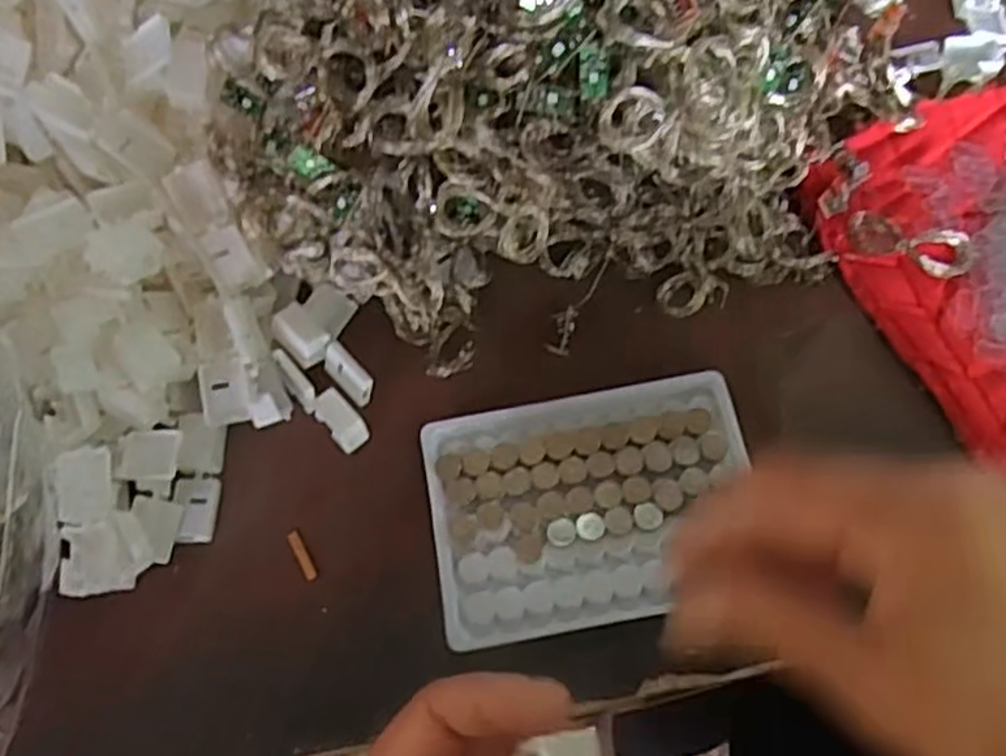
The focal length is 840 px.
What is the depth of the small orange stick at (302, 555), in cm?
35.1
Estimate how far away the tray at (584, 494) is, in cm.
34.1
